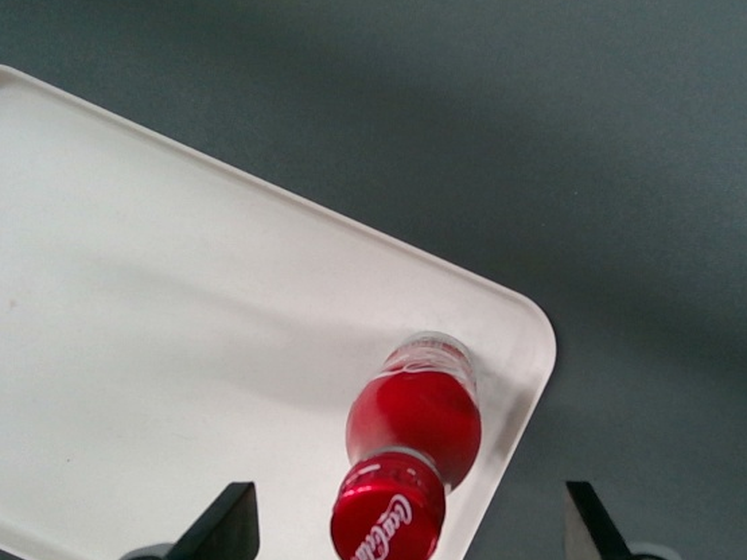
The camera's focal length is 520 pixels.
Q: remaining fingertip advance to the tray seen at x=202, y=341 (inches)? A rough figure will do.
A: 6 inches.
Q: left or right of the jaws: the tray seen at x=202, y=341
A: Left, no doubt.
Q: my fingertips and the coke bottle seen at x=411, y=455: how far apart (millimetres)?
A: I'd put it at 22 millimetres.
